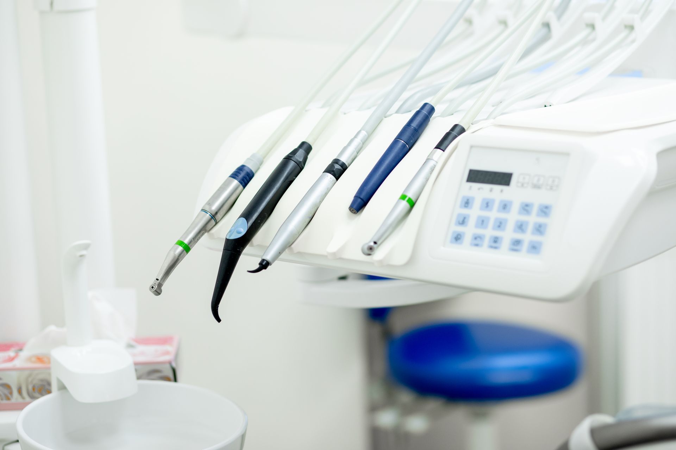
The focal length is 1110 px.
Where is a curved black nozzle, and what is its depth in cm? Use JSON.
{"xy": [223, 278], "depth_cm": 113.8}
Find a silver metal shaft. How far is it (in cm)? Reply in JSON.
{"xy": [202, 224], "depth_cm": 119.6}
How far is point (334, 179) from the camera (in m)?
1.19
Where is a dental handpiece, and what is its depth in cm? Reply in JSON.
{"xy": [256, 218], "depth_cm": 116.7}
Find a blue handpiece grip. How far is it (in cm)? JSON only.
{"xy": [393, 156], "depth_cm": 118.1}
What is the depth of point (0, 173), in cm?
163.4
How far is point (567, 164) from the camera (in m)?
1.05
